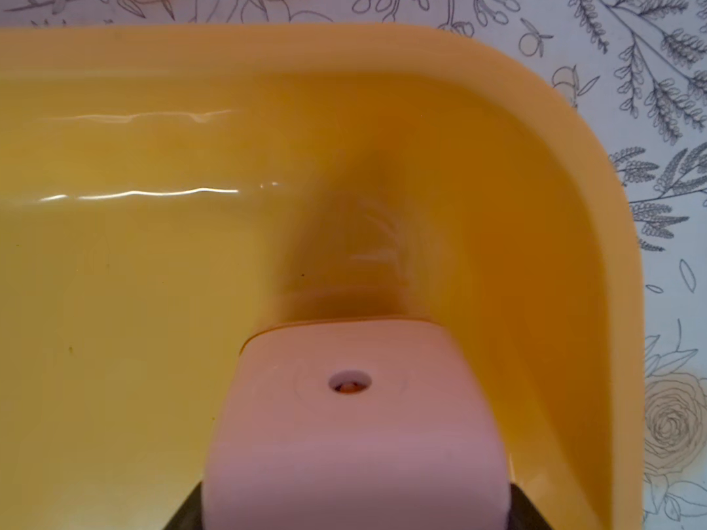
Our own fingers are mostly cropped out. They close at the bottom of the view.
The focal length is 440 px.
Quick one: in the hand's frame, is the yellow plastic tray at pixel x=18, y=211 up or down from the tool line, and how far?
up 3.8 centimeters
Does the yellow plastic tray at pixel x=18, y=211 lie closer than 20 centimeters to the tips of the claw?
yep
